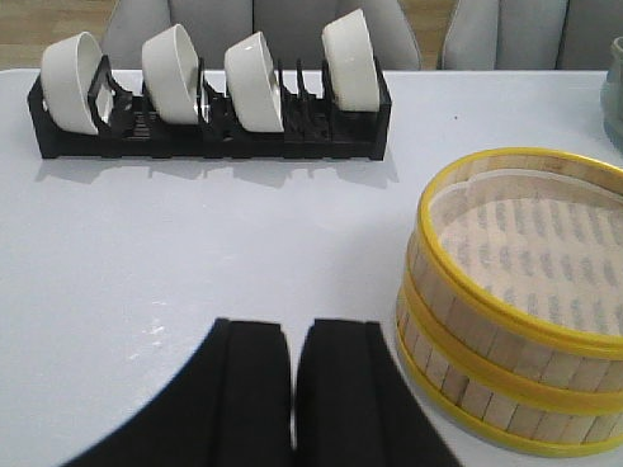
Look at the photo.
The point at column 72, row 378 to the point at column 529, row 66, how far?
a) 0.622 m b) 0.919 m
b
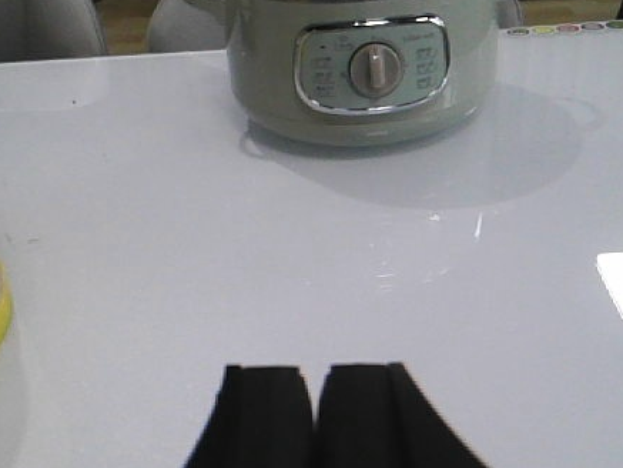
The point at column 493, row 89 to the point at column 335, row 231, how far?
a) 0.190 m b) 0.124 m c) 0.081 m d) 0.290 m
d
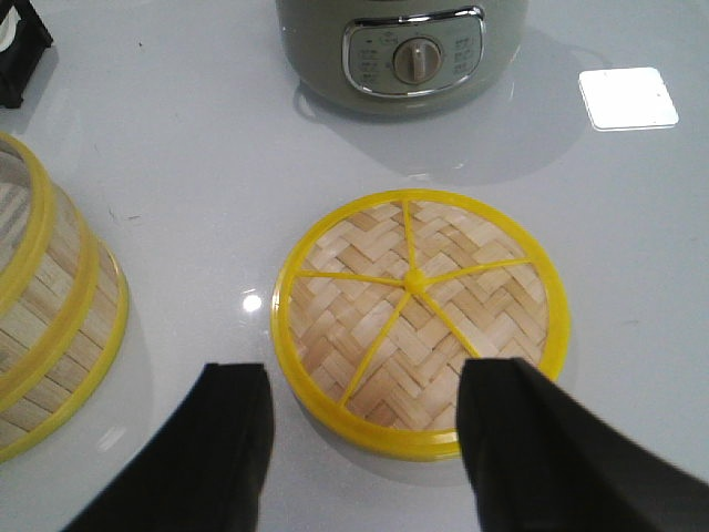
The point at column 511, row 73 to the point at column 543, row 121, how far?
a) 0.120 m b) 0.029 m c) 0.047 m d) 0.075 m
d
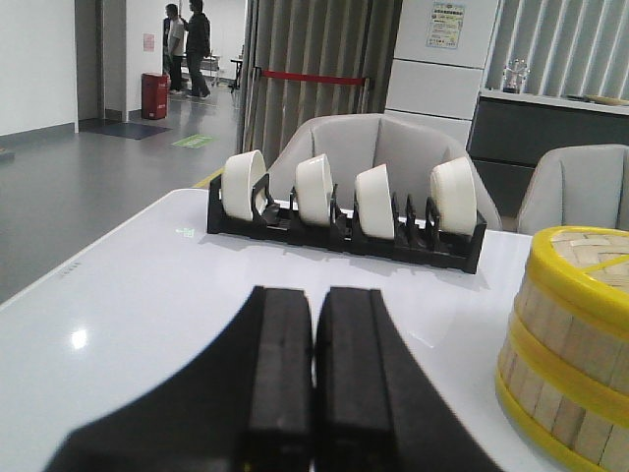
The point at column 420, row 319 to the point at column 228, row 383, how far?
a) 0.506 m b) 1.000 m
a
